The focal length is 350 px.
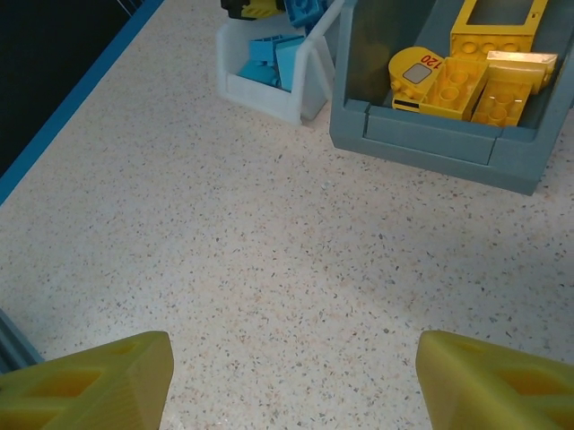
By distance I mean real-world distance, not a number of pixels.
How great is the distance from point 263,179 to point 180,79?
235 millimetres

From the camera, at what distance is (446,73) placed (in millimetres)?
270

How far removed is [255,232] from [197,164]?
0.406ft

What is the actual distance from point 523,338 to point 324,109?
263 millimetres

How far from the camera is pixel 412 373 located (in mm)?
238

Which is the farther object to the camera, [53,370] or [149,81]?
[149,81]

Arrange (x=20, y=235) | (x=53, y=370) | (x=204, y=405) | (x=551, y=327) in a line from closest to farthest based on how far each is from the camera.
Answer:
(x=53, y=370)
(x=551, y=327)
(x=204, y=405)
(x=20, y=235)

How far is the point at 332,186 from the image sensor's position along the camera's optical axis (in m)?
0.323

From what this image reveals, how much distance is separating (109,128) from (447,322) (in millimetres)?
485

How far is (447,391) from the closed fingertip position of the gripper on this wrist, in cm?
3.8

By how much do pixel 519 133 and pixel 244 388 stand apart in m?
0.264

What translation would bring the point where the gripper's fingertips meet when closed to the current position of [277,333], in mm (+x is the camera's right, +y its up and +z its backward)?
(-10, -58, -190)

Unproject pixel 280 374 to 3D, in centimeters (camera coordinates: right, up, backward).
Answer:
(-0.6, -12.0, -26.8)

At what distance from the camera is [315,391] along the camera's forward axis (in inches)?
10.03

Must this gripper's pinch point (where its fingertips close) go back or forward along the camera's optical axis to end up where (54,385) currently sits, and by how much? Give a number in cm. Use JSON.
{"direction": "back", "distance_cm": 2.4}

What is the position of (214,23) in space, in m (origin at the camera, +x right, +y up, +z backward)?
(-0.109, 0.288, -0.514)

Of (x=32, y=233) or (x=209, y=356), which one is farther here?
(x=32, y=233)

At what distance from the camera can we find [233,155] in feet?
1.263

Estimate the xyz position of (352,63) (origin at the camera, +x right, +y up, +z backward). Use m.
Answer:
(0.049, 0.118, -0.265)

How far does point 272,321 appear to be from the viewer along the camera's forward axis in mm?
289

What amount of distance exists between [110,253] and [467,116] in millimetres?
373

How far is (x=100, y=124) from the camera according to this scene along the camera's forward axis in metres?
0.508

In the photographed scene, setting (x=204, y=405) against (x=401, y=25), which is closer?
(x=204, y=405)

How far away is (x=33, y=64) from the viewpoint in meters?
0.552

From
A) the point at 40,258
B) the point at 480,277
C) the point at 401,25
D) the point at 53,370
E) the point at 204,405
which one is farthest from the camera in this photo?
the point at 40,258

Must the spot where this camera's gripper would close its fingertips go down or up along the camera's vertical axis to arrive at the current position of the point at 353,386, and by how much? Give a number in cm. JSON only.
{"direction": "down", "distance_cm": 8.4}

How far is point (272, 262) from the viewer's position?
0.312 meters
